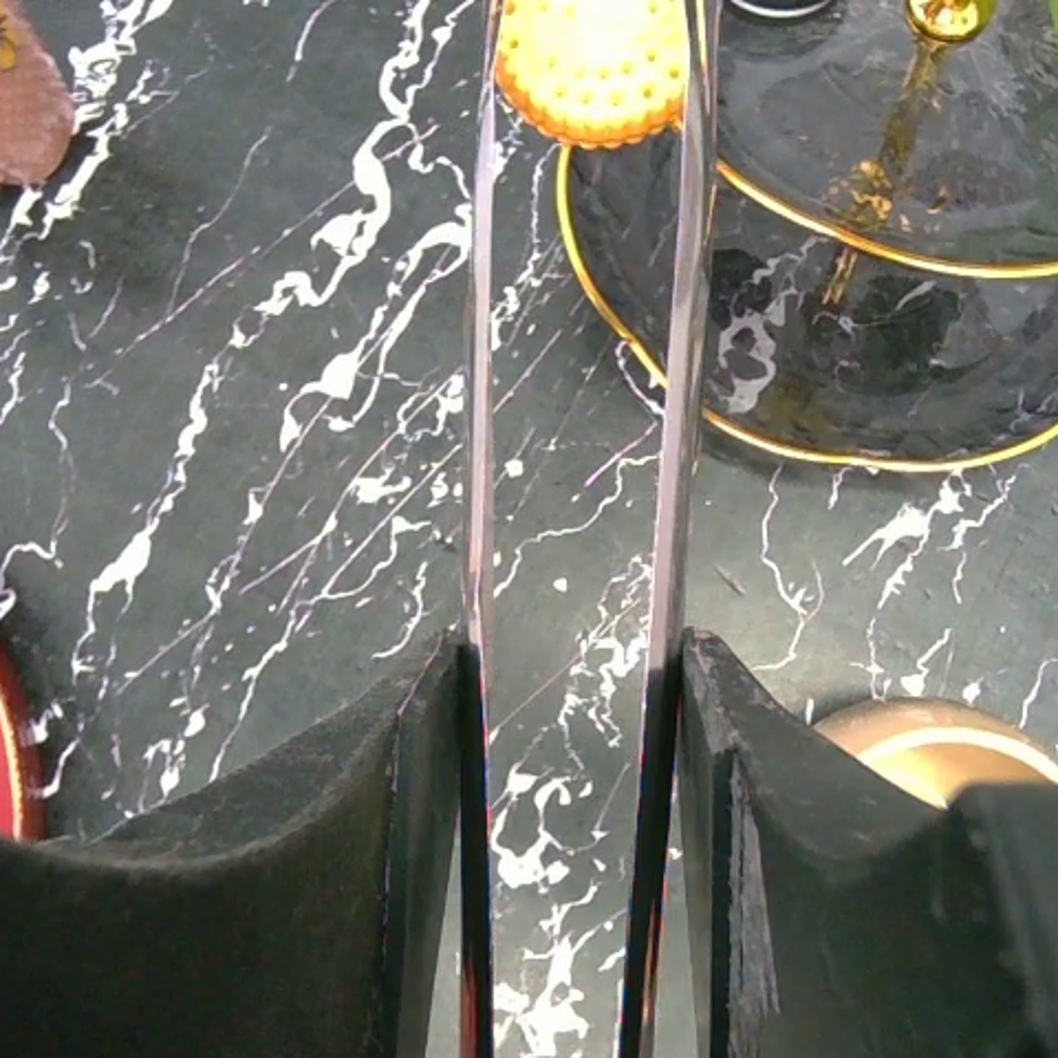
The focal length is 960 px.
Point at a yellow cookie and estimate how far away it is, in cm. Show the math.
Pixel: (589, 69)
Edges: (494, 74), (684, 74)
Span in pixels = 684 - 494 = 190 px
Actual span ≈ 3.8 cm
Depth = focal length × actual span / span in pixels = 960 × 3.8 / 190 = 19.2 cm
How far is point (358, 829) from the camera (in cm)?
7.9
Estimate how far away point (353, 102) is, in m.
0.398
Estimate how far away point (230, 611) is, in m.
0.363
